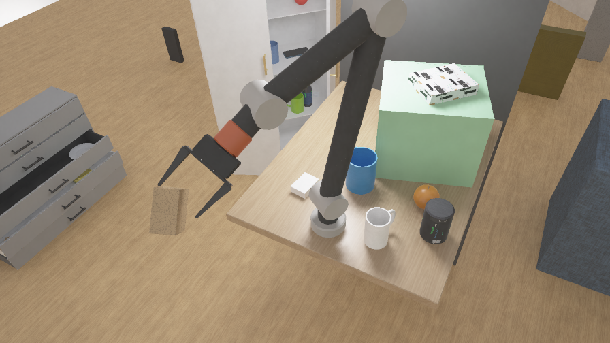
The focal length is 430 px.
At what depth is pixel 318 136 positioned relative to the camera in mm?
1516

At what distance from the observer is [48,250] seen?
2311 millimetres

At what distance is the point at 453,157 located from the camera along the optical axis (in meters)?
1.247

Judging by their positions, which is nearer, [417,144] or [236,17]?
[417,144]

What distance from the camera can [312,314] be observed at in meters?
1.991

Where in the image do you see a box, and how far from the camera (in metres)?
[169,210], 0.866 metres

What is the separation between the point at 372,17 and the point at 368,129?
0.729 m

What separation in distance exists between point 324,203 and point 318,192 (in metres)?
0.037

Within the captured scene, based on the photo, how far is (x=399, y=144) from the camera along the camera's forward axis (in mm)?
1251

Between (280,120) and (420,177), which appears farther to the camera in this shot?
(420,177)

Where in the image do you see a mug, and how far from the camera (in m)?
(375,233), 1.116 m

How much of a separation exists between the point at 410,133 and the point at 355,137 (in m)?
0.270

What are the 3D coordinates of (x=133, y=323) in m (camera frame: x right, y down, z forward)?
(-0.788, 0.697, 1.992)

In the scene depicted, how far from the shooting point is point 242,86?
7.297 ft

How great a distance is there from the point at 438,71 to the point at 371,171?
1.142 feet

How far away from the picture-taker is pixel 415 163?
50.74 inches

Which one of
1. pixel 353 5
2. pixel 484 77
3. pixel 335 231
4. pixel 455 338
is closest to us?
pixel 353 5

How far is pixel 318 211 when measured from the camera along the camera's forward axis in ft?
3.849

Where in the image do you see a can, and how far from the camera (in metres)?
(436, 220), 1.100 metres

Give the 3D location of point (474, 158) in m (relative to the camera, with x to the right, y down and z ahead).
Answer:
(0.482, -0.038, 1.235)
